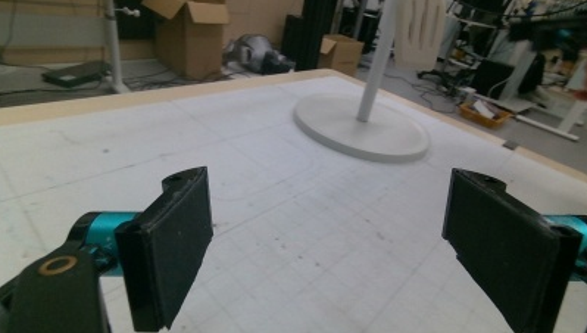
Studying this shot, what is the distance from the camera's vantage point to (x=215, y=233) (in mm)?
258

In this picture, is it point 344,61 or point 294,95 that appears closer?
point 294,95

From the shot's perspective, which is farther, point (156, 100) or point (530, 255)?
point (156, 100)

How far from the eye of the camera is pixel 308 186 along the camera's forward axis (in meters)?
0.336

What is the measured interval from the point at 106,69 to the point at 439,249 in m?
2.315

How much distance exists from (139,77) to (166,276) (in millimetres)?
2503

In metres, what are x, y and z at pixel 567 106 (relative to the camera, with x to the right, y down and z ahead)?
(2.928, -0.638, 3.362)

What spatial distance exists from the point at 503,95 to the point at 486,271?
3679mm

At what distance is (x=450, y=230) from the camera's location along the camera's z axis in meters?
0.099

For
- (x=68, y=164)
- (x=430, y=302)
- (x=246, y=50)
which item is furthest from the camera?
(x=246, y=50)

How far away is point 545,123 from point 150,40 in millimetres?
3581

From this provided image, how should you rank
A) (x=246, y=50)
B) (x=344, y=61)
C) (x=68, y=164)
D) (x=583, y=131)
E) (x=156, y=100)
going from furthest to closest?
(x=583, y=131)
(x=344, y=61)
(x=246, y=50)
(x=156, y=100)
(x=68, y=164)

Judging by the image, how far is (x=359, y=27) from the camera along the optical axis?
12.039ft

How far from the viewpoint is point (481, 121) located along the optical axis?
2634mm

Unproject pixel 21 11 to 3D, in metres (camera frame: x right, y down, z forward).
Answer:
(-1.535, -0.875, 1.823)

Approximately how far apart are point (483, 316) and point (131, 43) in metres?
2.830

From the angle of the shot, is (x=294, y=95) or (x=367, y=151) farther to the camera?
(x=294, y=95)

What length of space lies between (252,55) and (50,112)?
7.591 ft

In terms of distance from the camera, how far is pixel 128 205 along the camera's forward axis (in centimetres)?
26.8

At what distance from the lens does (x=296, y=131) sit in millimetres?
439

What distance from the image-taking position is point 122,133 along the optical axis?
36.1 cm

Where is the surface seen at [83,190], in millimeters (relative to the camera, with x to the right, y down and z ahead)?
(-180, 21, 273)

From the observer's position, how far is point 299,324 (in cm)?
20.3
